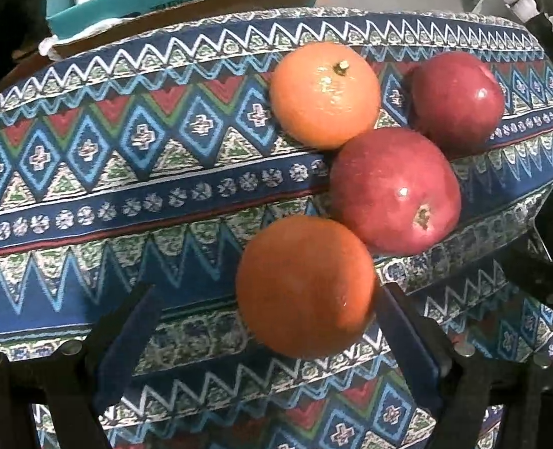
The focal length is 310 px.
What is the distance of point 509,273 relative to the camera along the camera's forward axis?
0.119 metres

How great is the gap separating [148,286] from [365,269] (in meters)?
0.085

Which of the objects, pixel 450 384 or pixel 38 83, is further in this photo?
pixel 38 83

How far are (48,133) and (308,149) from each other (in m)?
0.169

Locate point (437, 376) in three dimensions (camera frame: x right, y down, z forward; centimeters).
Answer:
(4.4, 4.2, 6.8)

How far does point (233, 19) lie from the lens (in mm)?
176

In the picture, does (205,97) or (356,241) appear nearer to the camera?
(356,241)

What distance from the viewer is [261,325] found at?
122 millimetres

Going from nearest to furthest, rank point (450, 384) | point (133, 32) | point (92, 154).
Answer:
point (450, 384), point (92, 154), point (133, 32)

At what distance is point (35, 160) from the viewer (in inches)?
5.62

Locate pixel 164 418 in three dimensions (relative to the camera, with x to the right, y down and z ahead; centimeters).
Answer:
(-6.1, 10.9, 13.7)

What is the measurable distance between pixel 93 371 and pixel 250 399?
11.2 centimetres

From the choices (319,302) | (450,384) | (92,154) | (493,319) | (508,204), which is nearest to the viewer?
(450,384)

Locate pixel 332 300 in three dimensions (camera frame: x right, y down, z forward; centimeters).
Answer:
(2.2, 2.9, 11.4)

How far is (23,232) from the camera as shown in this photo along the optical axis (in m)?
0.135

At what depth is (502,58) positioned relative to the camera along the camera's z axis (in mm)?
222

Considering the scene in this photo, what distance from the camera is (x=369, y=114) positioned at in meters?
0.151

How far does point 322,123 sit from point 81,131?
5.68 inches

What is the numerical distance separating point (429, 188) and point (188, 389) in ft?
0.522

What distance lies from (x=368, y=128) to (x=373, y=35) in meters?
0.097

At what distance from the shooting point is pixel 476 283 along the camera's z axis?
188 millimetres

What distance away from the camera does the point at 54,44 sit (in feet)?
0.741

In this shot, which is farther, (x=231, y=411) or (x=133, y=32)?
(x=133, y=32)
